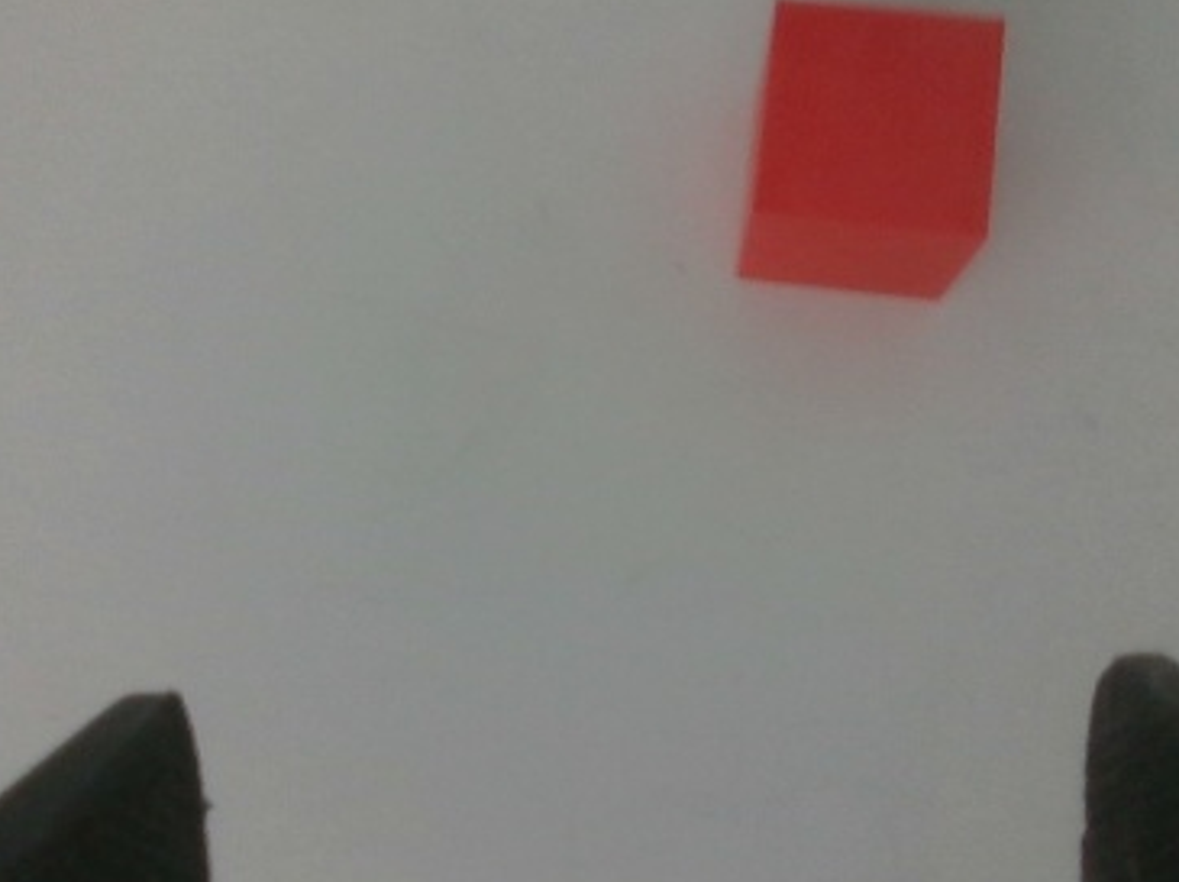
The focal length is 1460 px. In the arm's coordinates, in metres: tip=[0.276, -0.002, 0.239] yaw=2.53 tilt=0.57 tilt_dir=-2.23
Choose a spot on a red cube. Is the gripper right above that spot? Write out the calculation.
Red cube: pixel (880, 101)
Spot straight below the gripper: (615, 743)
Offset right in the picture ≈ 0.059 m
Offset up in the picture ≈ 0.132 m
Picture right, in the arm's axes = (cos(yaw), sin(yaw)) = (cos(2.53), sin(2.53)) = (-0.819, 0.574)
Picture up, in the arm's axes = (-sin(yaw), cos(yaw)) = (-0.574, -0.819)
Move = offset right × picture right + offset up × picture up = 0.059 × (-0.819, 0.574) + 0.132 × (-0.574, -0.819) = (-0.124, -0.074) m
Target = tip + move = (0.276, -0.002) + (-0.124, -0.074) = (0.152, -0.076) m
Distance to move = √((-0.124)² + (-0.074)²) = 0.144 m
Lined up (within 0.02 m)? 0.144 ≥ 0.02, so no
